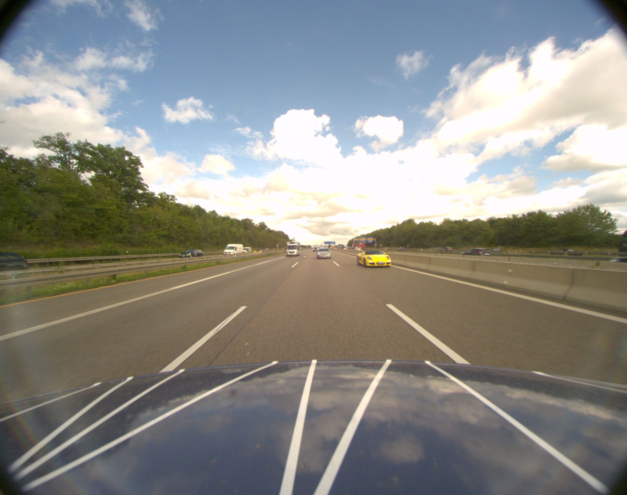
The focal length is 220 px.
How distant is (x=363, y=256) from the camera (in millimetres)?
18347

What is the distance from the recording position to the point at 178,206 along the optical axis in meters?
58.0

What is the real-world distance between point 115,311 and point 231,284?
4.49 metres

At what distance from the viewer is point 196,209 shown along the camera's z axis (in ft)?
211

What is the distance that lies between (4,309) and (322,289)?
1013 cm

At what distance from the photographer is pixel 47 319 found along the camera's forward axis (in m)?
5.65

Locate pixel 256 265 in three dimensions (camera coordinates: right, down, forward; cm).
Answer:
(-577, 148, 2162)

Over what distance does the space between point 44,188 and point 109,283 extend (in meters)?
24.7

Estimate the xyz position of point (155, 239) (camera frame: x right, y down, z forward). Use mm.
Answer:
(-25656, -1611, 35525)

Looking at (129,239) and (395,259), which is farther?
(129,239)

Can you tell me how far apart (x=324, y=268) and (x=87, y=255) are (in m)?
25.1

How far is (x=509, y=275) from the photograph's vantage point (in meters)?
7.48

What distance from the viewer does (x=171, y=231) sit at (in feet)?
132

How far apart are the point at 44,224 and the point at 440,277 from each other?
34636 mm

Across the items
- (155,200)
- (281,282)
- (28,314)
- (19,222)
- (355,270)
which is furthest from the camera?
(155,200)

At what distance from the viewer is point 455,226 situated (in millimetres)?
79829

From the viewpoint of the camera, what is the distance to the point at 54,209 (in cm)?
2263

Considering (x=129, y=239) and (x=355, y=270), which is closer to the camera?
(x=355, y=270)

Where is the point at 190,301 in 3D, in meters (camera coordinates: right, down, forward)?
(-4.07, 1.69, 7.19)

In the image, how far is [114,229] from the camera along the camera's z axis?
29244 millimetres

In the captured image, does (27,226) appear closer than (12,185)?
Yes

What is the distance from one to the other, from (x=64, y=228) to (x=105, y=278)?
21251 mm

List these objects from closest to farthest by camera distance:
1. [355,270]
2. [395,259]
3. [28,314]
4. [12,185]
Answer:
1. [28,314]
2. [355,270]
3. [395,259]
4. [12,185]
